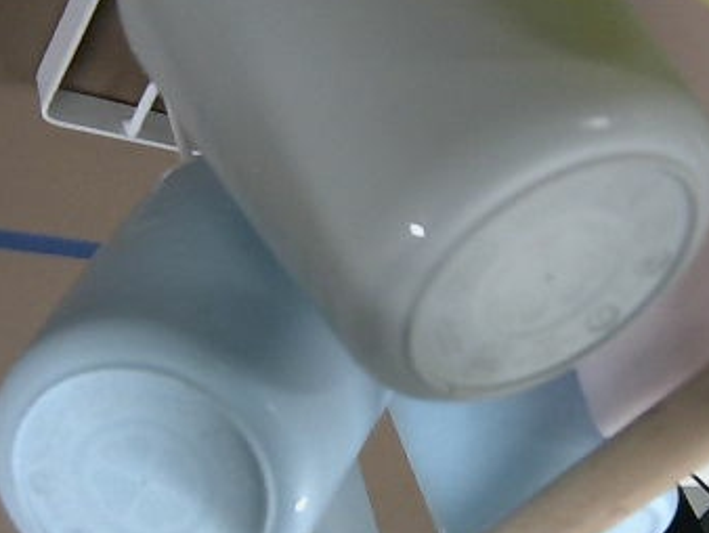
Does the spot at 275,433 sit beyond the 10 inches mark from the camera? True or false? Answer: false
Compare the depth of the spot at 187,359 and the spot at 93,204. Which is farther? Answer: the spot at 93,204
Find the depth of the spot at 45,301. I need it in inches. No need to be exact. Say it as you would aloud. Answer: fourteen inches
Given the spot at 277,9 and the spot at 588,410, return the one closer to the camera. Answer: the spot at 277,9
